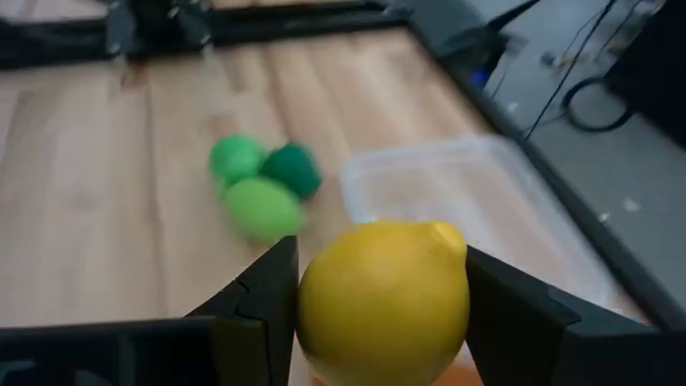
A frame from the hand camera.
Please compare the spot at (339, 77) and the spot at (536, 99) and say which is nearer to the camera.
The spot at (339, 77)
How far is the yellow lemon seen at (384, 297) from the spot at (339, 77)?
0.433 metres
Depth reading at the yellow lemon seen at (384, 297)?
0.079 metres
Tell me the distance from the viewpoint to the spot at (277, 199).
0.297 metres
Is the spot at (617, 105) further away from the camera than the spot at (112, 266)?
Yes
